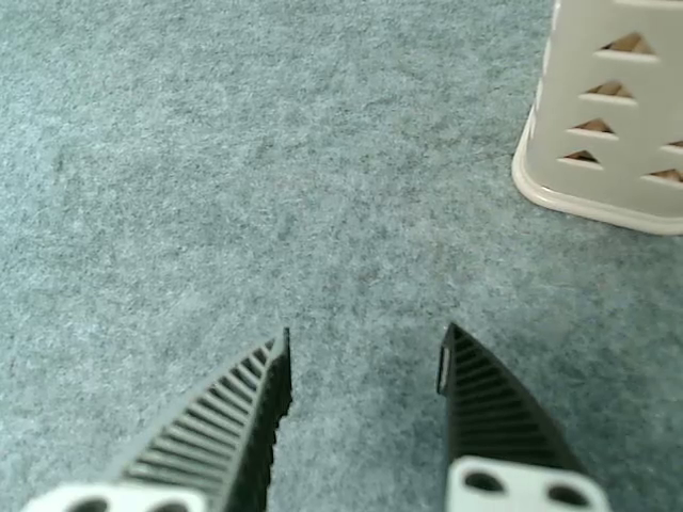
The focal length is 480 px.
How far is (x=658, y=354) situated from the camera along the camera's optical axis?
0.141 metres

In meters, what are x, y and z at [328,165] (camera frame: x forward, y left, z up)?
(0.181, 0.001, 0.031)

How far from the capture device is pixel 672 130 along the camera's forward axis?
0.378ft

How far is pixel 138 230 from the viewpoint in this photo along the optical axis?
18.5 centimetres

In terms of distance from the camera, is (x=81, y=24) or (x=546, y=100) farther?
(x=81, y=24)

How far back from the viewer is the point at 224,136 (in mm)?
193

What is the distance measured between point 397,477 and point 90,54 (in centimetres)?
21.4

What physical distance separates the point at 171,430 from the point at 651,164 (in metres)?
0.133

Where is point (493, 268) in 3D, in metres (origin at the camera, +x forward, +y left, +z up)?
(0.158, -0.053, -0.006)

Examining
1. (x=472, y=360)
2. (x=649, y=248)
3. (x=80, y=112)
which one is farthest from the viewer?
(x=80, y=112)

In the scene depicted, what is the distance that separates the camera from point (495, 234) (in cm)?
16.2

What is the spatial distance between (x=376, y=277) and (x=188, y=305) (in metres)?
0.067

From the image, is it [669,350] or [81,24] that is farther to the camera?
[81,24]

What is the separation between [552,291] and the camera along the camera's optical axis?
15.2 cm

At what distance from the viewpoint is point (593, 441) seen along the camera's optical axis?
136 mm

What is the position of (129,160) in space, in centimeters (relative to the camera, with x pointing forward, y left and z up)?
(19.7, 8.1, 3.6)

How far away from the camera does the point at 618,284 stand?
0.490 feet

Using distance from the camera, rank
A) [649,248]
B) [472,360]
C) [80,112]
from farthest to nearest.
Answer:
[80,112], [649,248], [472,360]

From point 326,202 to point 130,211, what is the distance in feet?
0.252

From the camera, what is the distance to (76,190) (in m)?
0.196

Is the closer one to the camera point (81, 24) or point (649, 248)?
point (649, 248)

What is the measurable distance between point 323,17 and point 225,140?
2.67 inches

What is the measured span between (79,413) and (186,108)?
0.122 meters
